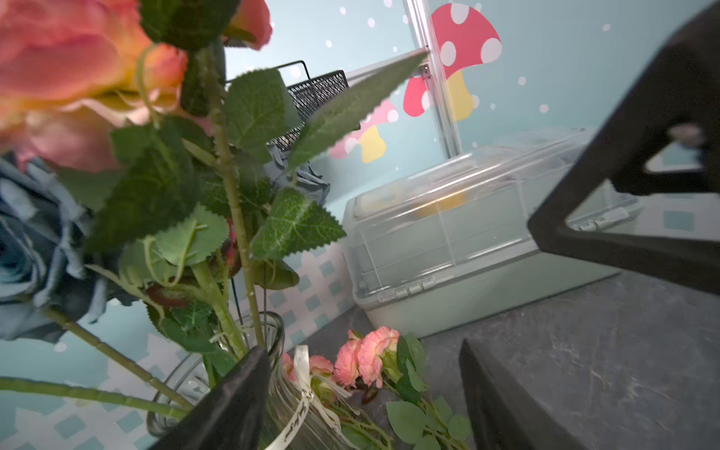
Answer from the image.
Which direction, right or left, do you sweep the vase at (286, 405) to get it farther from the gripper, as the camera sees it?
left
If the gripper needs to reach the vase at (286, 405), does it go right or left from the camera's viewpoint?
left
